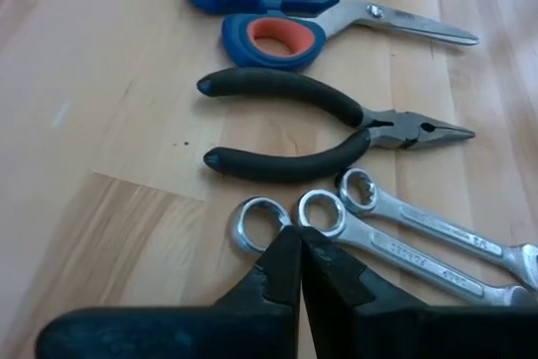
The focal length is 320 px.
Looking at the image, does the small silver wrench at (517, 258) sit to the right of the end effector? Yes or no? Yes.
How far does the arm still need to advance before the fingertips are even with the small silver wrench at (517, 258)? ~1.6in.
